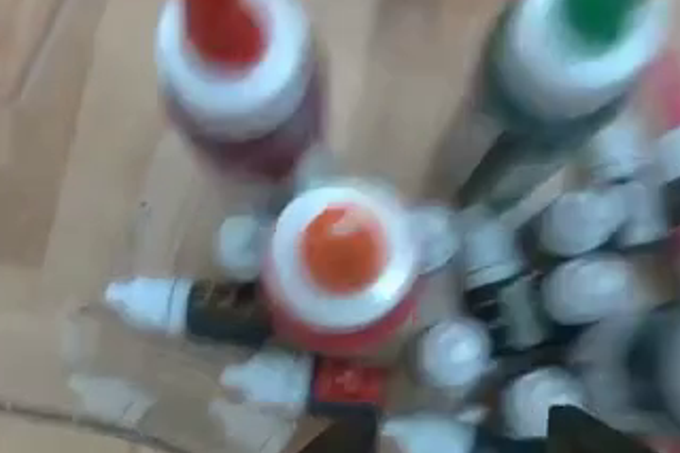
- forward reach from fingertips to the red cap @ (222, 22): 1in
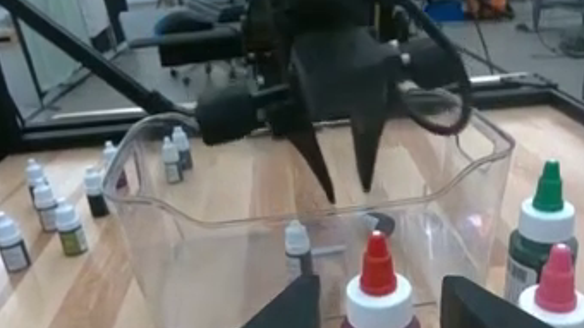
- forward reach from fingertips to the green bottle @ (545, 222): 6in
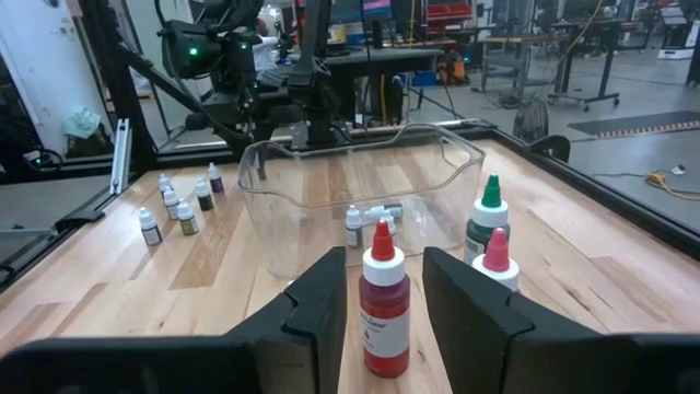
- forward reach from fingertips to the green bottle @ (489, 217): 6in
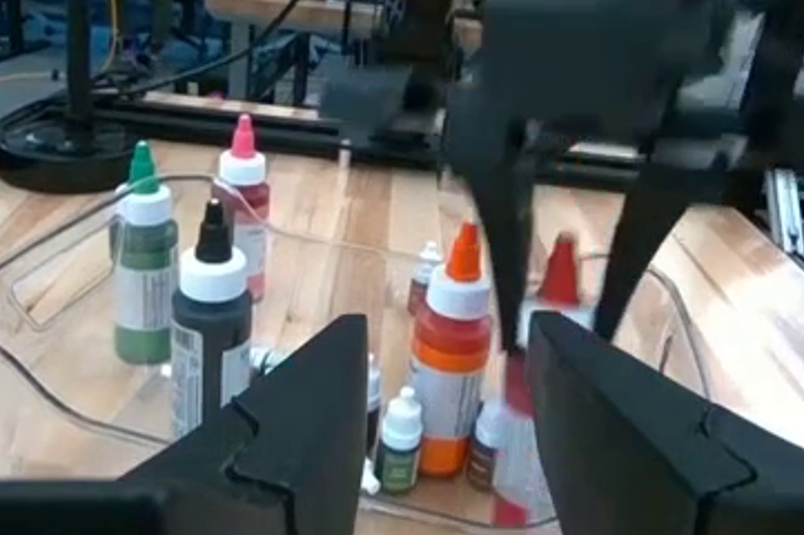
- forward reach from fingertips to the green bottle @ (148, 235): 10in
